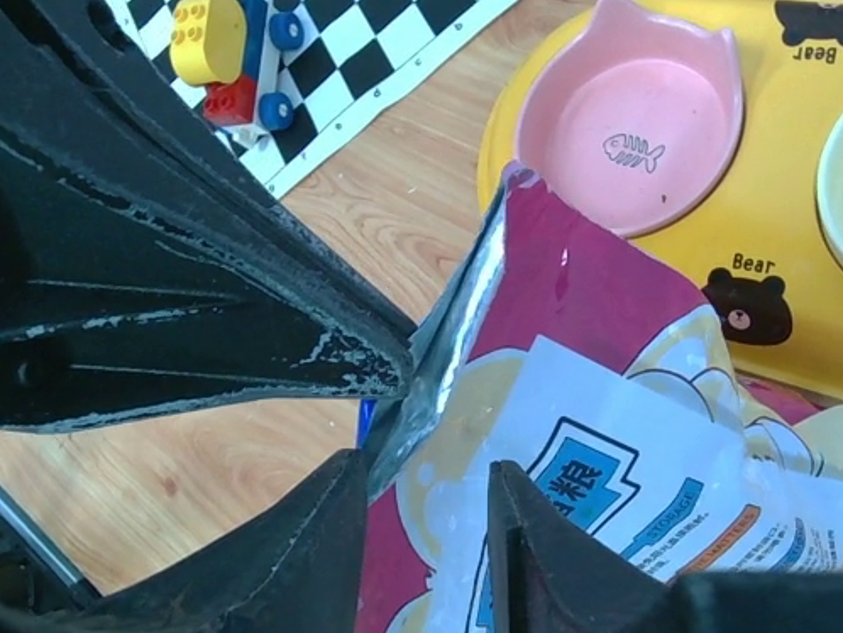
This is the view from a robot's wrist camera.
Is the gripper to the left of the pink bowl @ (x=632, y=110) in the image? yep
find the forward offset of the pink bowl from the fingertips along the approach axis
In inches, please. about 12.5 in
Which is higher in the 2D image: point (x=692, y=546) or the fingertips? the fingertips
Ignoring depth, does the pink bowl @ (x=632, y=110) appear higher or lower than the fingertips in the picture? higher
